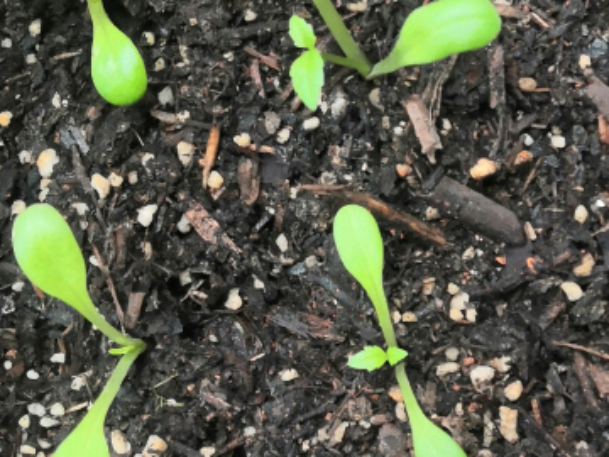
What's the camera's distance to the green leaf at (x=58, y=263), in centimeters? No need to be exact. Around 21cm.
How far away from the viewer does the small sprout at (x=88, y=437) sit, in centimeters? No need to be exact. It's roughly 21cm from the lens.
